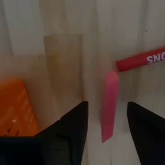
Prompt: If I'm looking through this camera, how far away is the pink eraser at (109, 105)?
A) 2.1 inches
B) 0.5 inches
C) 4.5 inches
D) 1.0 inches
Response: C) 4.5 inches

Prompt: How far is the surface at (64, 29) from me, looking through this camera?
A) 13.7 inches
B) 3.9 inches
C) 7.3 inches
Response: B) 3.9 inches

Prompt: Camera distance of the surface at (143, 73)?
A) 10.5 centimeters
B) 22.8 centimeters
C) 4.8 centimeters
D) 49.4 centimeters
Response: A) 10.5 centimeters

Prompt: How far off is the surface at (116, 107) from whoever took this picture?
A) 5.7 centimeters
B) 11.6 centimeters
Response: B) 11.6 centimeters

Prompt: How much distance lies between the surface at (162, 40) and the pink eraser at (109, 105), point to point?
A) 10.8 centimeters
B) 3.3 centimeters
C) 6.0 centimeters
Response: C) 6.0 centimeters

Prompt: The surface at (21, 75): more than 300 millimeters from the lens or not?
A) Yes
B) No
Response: B) No

